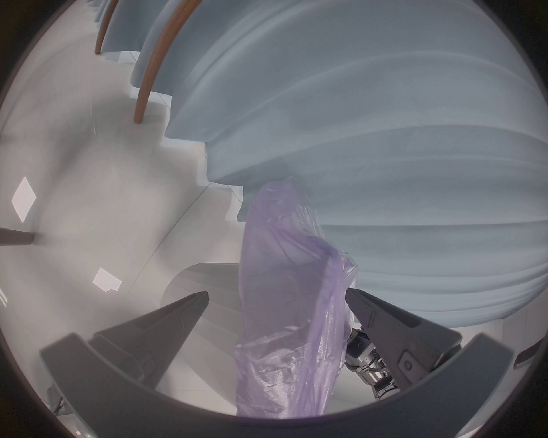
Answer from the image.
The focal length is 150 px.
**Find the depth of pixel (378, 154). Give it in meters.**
It's 0.253 meters away.

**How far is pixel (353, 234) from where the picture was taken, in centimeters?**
I'd estimate 45.5 centimeters.

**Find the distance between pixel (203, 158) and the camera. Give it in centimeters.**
47.0 centimeters.

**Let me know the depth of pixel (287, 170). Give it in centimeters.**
Estimated at 38.5 centimeters.

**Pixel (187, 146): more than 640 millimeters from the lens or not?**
No.

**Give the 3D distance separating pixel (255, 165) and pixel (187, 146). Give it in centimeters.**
Looks like 28.6 centimeters.

